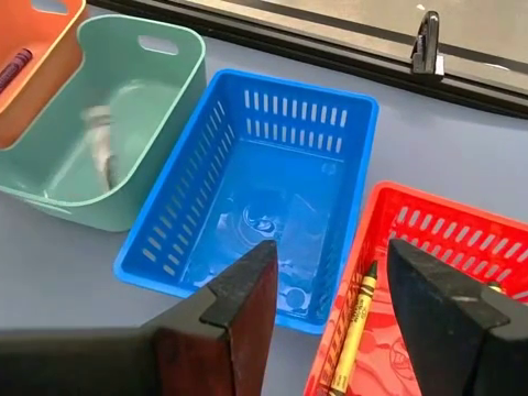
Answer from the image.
(1) Fingertips to the blue basket seen at 261,180: how far? [cm] Answer in JSON.
Solution: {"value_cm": 16.4}
(2) Find the gripper displacement, left-right and up-down in the camera view, that aligns it with the yellow crayon seen at 345,361. [cm] Answer in JSON. Use signs: + is left and up.
Solution: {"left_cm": -1.3, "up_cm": -9.9}
(3) sideways + vertical offset from gripper axis to the green tray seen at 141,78
[cm] Answer in JSON. Use signs: + is left and up.
Solution: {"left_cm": 14.8, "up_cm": 4.3}
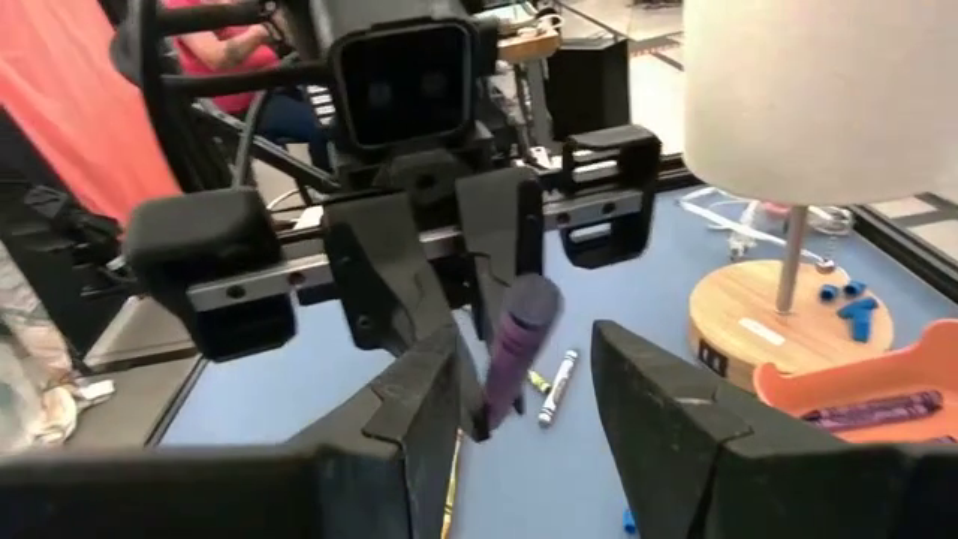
(4) Fingertips to the purple crayon seen at 533,298: how far? [cm] Answer in JSON.
Solution: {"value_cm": 1.5}
(5) Find the gripper displacement, left-right and up-down in the camera view, that aligns it with the orange bin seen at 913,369. [cm] Answer in JSON. Positive means left and up.
Solution: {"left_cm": -28.9, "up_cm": -12.6}
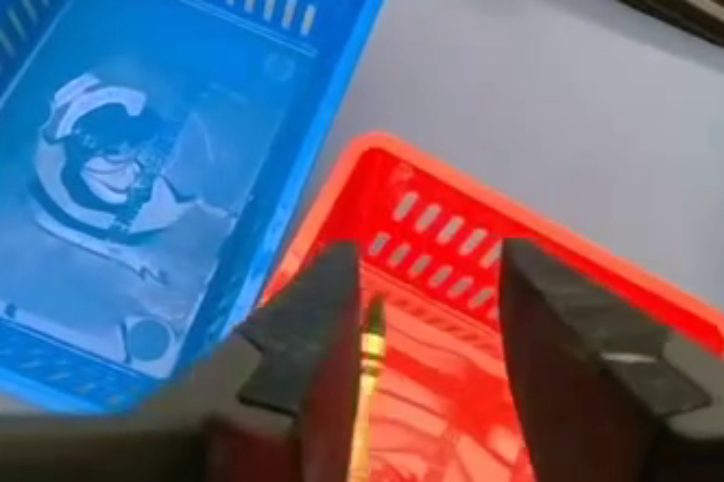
(6) Fingertips to the blue basket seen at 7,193: how far? [cm] Answer in JSON.
Solution: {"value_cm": 15.5}
